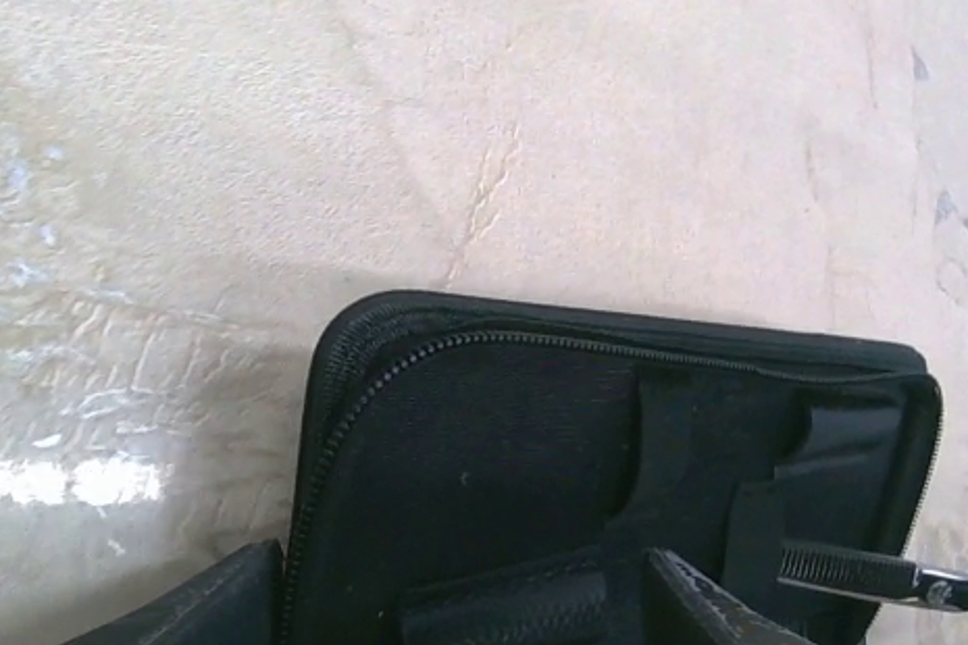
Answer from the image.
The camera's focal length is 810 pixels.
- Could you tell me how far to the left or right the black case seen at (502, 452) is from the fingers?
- 0.8 cm to the right.
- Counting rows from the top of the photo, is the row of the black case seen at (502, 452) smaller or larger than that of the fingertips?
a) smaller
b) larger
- a
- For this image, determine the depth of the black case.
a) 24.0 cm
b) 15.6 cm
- b
